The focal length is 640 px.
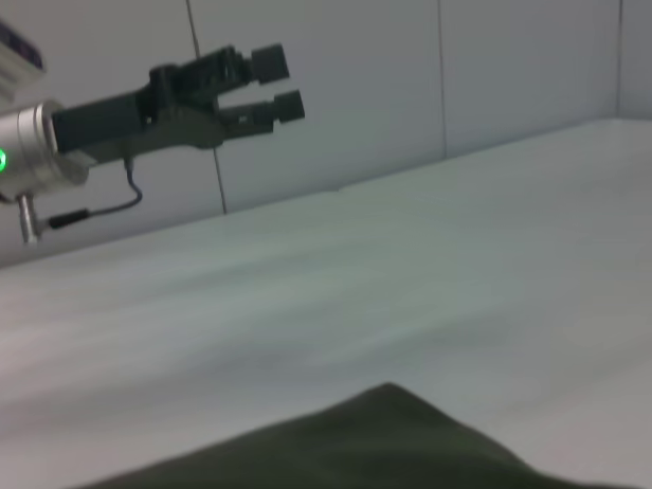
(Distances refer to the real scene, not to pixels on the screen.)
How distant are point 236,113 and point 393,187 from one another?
446mm

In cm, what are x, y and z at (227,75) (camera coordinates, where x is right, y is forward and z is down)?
(-6.2, 40.3, -10.6)

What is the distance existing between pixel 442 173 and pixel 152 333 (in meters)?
0.56

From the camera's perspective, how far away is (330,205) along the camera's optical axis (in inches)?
33.45

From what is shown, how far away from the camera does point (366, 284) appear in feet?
1.88

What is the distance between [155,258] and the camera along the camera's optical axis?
722 millimetres

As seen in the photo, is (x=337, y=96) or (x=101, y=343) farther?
(x=337, y=96)

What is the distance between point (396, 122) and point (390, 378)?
648 mm

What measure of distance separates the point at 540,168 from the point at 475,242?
0.32 meters

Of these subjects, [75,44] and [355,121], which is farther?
[355,121]

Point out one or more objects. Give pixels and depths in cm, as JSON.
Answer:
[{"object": "low dark hump", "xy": [375, 445], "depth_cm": 33.5}]

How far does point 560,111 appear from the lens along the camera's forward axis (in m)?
1.14

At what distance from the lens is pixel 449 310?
1.626ft

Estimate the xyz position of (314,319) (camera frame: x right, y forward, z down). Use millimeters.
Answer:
(-9, 513, 60)

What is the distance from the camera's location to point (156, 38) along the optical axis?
2.630 ft

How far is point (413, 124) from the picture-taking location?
100.6 centimetres

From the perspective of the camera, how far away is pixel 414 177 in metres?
0.95

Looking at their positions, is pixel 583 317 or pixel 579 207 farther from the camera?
pixel 579 207
